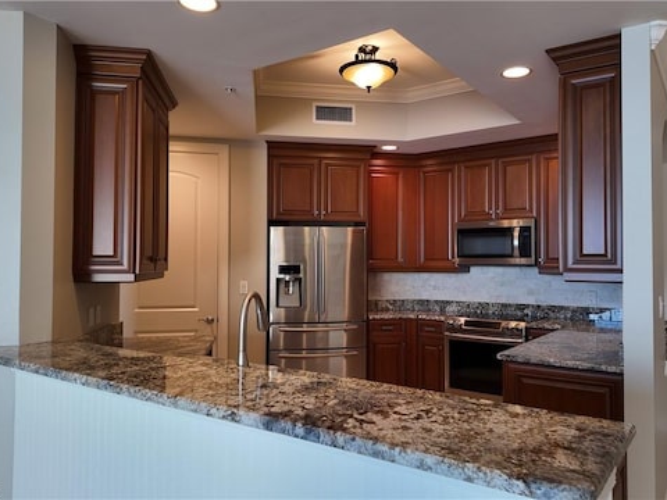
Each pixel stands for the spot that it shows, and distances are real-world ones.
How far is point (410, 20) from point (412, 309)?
336cm

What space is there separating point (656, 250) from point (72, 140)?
9.21 ft

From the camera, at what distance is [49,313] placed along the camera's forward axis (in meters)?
2.22

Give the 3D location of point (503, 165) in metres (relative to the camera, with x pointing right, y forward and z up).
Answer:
(1.52, 4.32, 0.75)

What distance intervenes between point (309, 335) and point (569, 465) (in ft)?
11.8

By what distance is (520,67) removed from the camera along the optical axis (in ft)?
8.68

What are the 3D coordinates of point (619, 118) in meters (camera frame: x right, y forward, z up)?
(1.34, 2.24, 0.61)

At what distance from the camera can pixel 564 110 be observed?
7.94 ft

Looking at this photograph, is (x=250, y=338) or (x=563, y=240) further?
(x=250, y=338)

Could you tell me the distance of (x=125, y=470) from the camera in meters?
1.44

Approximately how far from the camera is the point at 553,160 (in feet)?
13.4

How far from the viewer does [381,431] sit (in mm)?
958

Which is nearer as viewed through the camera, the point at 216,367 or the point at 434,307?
the point at 216,367

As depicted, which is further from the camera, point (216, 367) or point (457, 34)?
point (457, 34)

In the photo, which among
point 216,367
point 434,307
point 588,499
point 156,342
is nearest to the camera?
point 588,499

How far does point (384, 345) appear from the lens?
4.56 metres

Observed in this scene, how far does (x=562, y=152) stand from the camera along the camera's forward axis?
242 cm

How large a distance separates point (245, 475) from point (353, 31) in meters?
1.92

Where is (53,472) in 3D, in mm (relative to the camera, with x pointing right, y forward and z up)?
(-928, 1689, -742)

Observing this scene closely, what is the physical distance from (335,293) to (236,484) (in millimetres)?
3203

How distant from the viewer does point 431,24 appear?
7.14 ft

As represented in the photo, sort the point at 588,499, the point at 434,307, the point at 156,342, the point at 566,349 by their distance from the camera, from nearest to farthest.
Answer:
the point at 588,499 < the point at 566,349 < the point at 156,342 < the point at 434,307

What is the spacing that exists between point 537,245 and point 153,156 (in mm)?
3099
